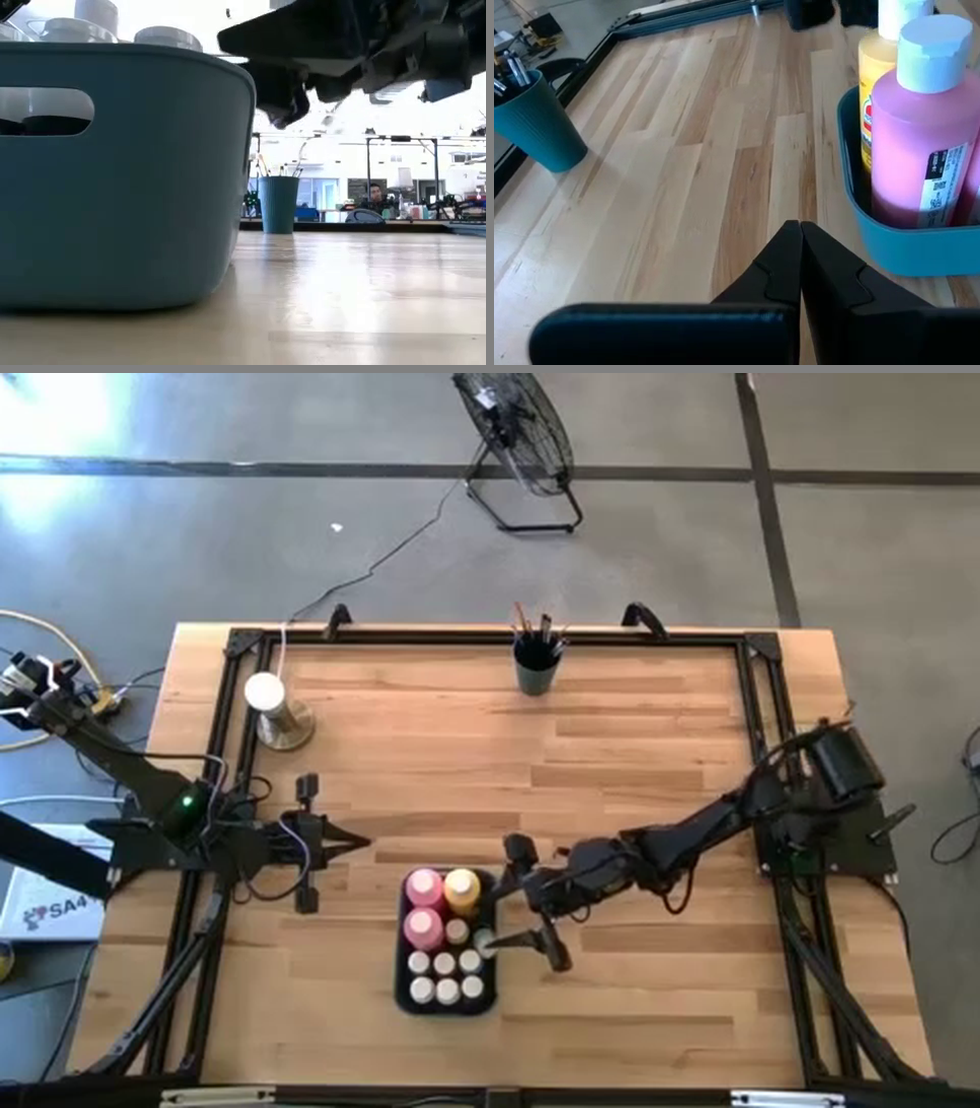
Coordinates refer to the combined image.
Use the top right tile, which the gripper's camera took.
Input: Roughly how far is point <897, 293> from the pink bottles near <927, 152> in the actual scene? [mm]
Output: 104 mm.
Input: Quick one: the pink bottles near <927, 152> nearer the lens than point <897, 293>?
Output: No.
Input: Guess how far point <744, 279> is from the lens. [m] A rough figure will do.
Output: 0.07 m.
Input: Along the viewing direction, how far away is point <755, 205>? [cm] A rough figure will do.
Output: 31 cm.
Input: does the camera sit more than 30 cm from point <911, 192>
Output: No.
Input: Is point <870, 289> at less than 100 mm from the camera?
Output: Yes.
